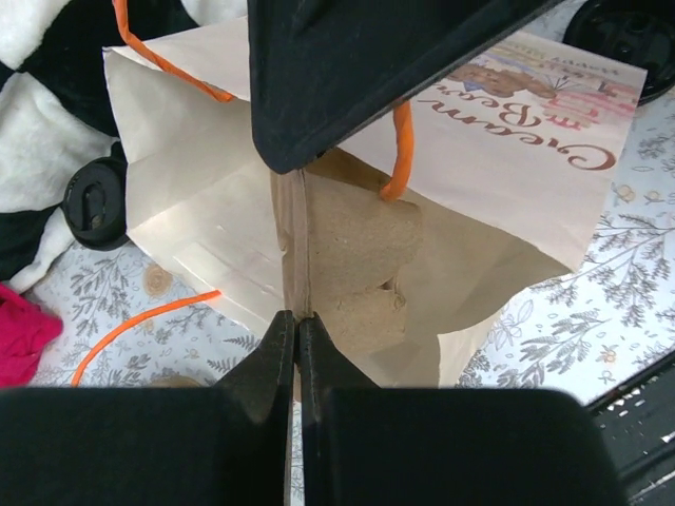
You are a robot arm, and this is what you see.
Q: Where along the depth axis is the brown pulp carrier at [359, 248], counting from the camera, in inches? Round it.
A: It's roughly 6 in from the lens.
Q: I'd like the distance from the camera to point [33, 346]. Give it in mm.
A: It's 501 mm away.
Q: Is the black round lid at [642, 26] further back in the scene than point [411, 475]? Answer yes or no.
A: Yes
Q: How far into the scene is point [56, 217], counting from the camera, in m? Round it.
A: Roughly 0.52 m from the viewpoint.
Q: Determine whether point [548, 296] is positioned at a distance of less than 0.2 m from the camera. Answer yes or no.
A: No
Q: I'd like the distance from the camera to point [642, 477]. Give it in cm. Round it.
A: The depth is 35 cm.
